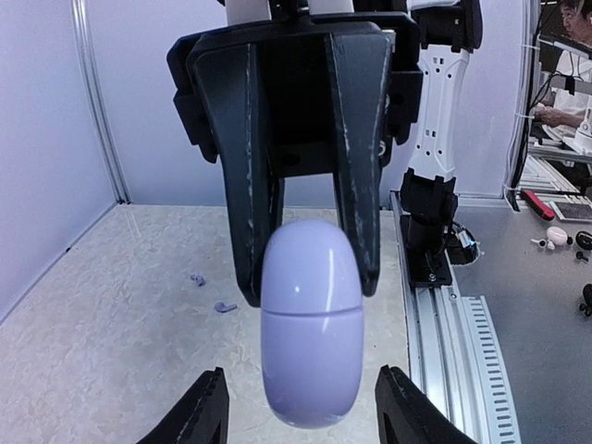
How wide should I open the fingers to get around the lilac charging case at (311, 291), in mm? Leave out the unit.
20
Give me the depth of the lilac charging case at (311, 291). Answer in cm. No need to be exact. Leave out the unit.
6
